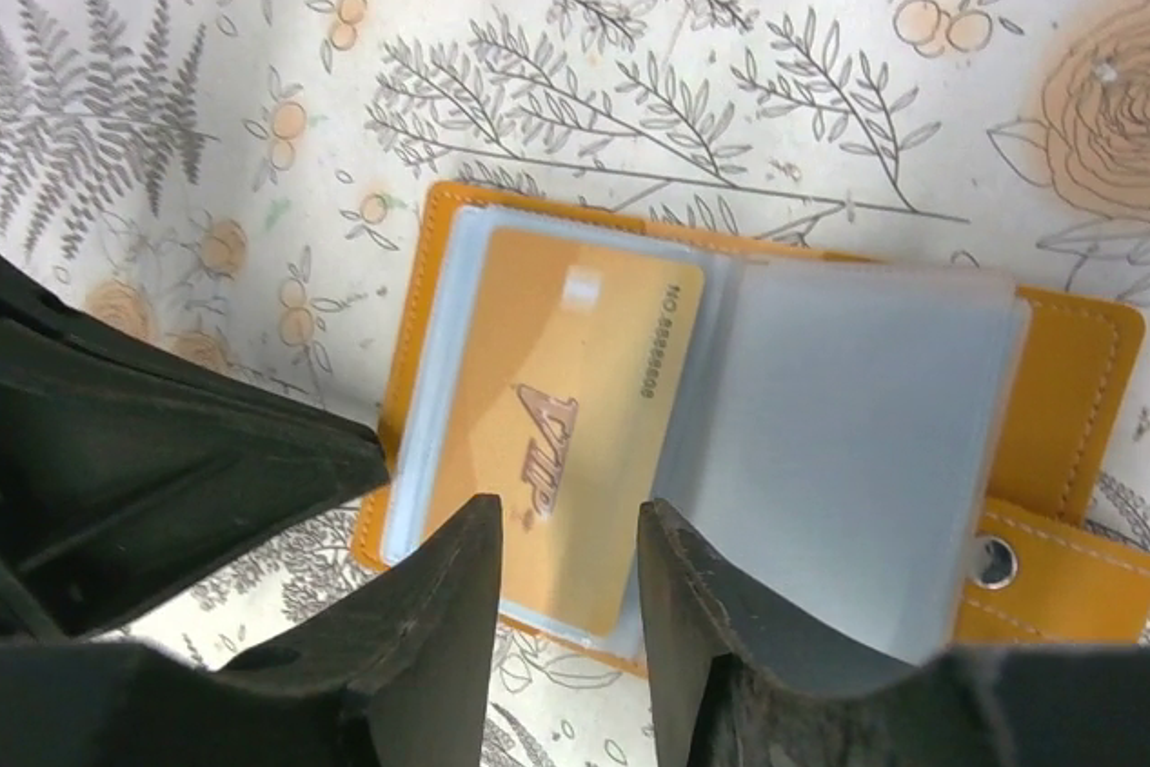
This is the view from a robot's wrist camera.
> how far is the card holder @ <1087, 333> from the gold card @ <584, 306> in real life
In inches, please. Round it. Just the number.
4
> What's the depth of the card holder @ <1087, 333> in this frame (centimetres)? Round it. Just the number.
15
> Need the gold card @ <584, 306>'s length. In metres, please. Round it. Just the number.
0.08
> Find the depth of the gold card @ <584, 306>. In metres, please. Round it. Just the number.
0.18
